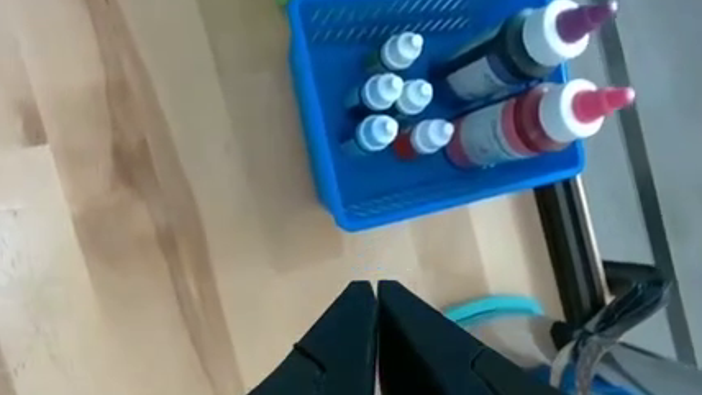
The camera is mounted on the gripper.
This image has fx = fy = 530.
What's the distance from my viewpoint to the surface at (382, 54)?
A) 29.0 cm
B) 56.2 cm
A) 29.0 cm
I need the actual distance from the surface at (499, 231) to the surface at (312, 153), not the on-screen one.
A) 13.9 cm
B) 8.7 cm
A) 13.9 cm
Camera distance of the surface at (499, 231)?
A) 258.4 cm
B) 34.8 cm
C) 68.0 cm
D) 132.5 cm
B) 34.8 cm
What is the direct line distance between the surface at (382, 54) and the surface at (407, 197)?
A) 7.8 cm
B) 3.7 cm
A) 7.8 cm
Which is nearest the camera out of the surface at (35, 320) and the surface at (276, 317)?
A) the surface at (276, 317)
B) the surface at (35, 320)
B) the surface at (35, 320)
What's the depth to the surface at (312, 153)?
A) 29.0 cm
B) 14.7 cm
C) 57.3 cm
A) 29.0 cm
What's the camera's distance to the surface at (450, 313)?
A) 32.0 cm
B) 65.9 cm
A) 32.0 cm
